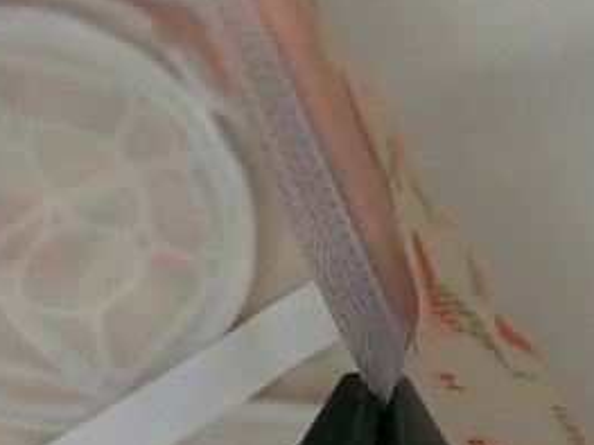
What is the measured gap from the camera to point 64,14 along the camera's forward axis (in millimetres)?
319

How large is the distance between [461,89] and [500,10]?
2.8 centimetres

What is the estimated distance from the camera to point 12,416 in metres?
0.349

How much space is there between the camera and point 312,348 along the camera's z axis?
30.7cm

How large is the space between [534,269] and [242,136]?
0.110 meters

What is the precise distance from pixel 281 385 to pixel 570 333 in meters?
0.103

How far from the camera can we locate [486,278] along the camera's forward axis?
0.306 meters

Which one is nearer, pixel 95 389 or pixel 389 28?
pixel 389 28

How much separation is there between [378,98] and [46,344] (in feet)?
0.497

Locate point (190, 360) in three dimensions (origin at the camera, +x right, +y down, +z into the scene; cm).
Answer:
(-3.7, 4.9, 31.6)

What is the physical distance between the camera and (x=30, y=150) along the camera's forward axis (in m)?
0.325

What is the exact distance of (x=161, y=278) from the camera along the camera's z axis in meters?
0.321

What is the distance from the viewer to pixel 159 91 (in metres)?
0.311

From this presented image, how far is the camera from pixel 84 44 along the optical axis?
31.8 centimetres

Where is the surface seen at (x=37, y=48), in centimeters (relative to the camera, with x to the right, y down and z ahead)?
(-9.0, -6.1, 32.3)

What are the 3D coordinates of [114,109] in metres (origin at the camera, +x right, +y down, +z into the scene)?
(-0.063, -0.039, 0.317)

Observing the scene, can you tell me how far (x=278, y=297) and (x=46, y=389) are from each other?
3.85 inches

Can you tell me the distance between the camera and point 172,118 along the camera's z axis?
31.1cm

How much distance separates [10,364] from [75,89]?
10.6cm
